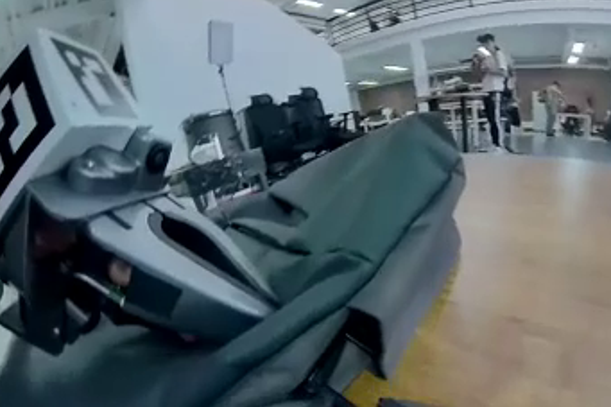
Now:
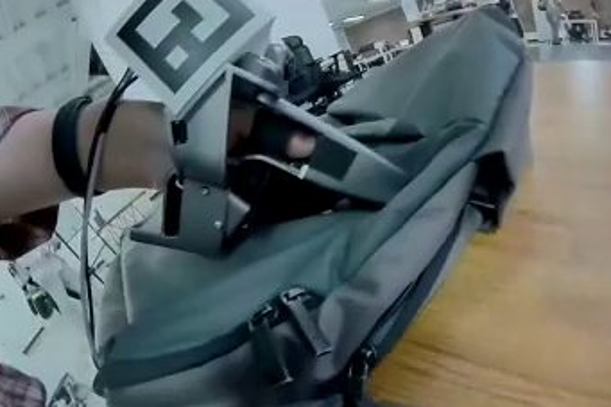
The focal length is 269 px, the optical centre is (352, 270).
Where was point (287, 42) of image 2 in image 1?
[304, 91]
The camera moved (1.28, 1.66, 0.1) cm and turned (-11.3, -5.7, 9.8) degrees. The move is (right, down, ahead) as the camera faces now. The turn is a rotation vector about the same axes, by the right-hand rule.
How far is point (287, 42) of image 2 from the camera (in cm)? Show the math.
Match in image 1: (304, 91)
Lens distortion: too large to triangulate
Depth by eye ≈ 269.1 cm
